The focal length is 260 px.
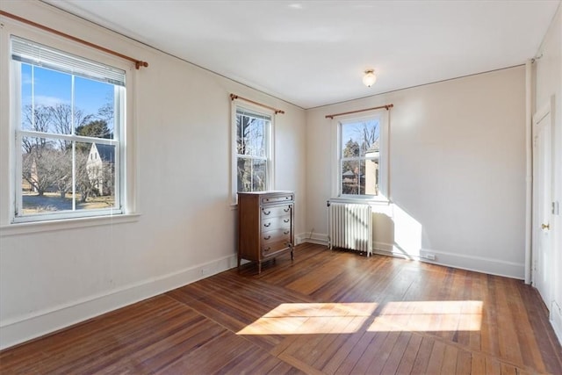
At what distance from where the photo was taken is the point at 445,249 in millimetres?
3904

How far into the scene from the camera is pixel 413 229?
165 inches

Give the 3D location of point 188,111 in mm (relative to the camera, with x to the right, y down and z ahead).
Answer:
(-1179, -972, 3285)

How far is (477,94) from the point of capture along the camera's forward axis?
11.9ft

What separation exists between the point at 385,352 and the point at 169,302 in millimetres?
2132

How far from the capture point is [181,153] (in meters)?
3.22

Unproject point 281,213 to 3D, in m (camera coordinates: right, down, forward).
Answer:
(0.01, 0.41, 4.05)

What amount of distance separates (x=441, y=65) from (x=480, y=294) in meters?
2.85

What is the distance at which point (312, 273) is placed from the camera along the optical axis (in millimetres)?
3611

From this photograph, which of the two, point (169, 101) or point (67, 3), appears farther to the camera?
point (169, 101)

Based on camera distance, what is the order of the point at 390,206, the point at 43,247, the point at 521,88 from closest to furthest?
1. the point at 43,247
2. the point at 521,88
3. the point at 390,206

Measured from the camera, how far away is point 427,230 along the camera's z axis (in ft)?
13.3

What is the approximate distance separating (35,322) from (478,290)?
14.6ft

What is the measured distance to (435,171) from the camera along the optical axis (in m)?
3.98

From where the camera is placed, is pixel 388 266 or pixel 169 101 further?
pixel 388 266

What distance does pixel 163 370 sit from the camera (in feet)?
5.82

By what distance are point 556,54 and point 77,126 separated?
445cm

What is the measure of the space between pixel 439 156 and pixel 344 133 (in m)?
1.74

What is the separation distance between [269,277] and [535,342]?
261cm

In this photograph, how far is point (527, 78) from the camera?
323 cm

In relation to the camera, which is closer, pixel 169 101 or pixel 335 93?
pixel 169 101

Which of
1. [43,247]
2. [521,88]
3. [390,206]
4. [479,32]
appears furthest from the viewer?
[390,206]

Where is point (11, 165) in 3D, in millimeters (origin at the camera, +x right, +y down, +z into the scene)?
(-2141, -175, 2053)
